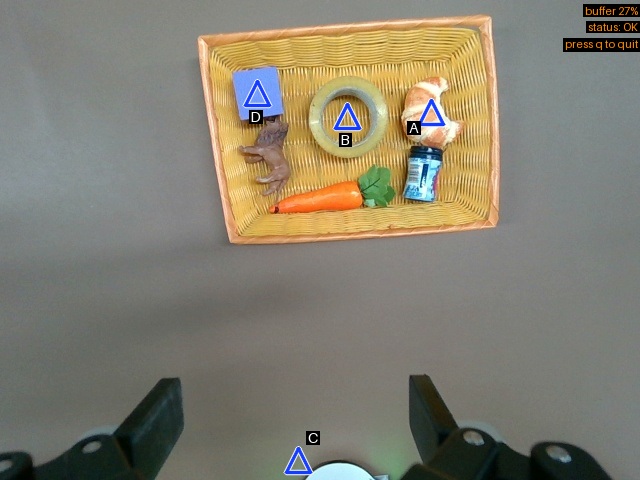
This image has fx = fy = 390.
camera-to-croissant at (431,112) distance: 54.0 cm
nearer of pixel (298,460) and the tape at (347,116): The tape at (347,116)
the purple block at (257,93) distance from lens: 51.4 cm
